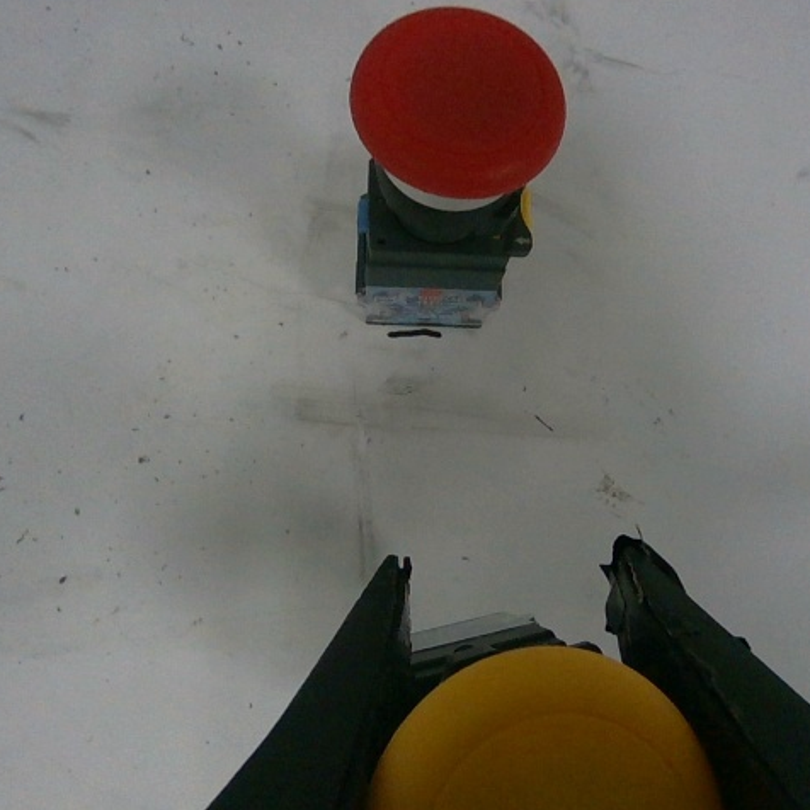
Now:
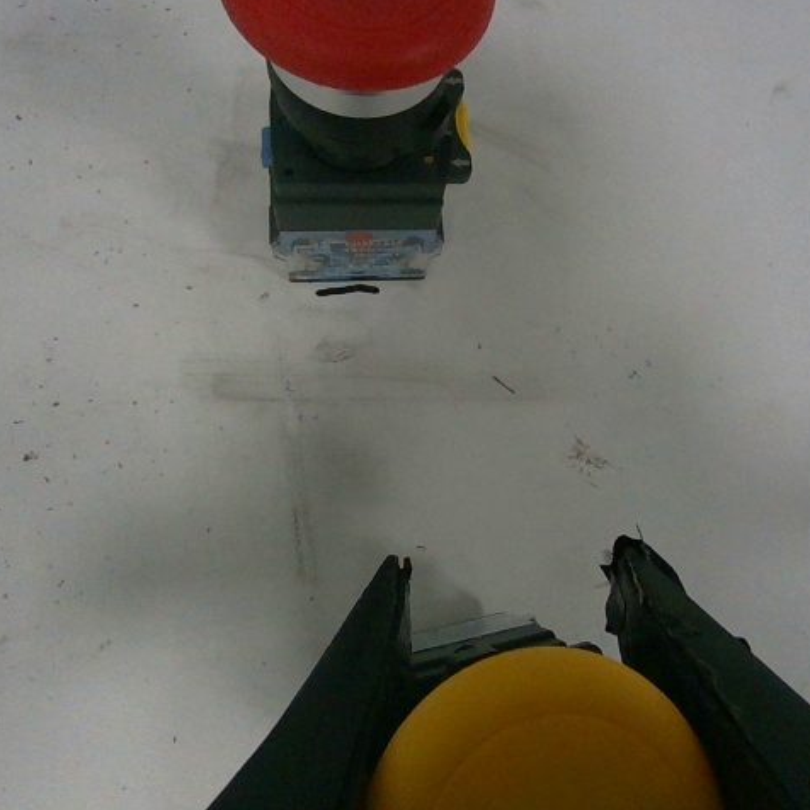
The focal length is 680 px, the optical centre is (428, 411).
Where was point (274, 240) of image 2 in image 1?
[359, 291]
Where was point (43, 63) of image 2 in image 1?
[170, 127]
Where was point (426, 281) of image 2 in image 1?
[482, 330]
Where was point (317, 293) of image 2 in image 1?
[388, 335]
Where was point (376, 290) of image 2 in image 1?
[439, 334]
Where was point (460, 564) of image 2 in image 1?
[498, 575]
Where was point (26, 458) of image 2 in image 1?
[140, 460]
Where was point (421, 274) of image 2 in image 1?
[478, 324]
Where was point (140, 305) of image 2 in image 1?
[240, 337]
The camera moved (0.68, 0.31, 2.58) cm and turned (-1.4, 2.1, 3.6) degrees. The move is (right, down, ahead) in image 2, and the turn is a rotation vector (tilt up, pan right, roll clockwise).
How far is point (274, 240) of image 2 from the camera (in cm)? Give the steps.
Match in image 1: (359, 291)
Lens distortion: small
Without the rotation = (359, 291) rotated by (1.4, -2.1, -3.6) degrees = (325, 279)
Disparity in x = 325 − 274 = 51 px
Pixels from centre = 325 − 428 = -103 px
Depth = (focal length × move right − pixels from centre × move ahead) ÷ disparity = (680 × 0.68 − (-103) × 2.58) ÷ 51 = (462.4 − (-265.74)) ÷ 51 = 728.14 ÷ 51 = 14.3 cm
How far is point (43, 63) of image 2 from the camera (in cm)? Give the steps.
Match in image 1: (170, 127)
Lens distortion: small
Without the rotation = (170, 127) rotated by (1.4, -2.1, -3.6) degrees = (120, 121)
Disparity in x = 120 − 43 = 77 px
Pixels from centre = 120 − 428 = -308 px
Depth = (focal length × move right − pixels from centre × move ahead) ÷ disparity = (680 × 0.68 − (-308) × 2.58) ÷ 77 = (462.4 − (-794.64)) ÷ 77 = 1257.04 ÷ 77 = 16.3 cm
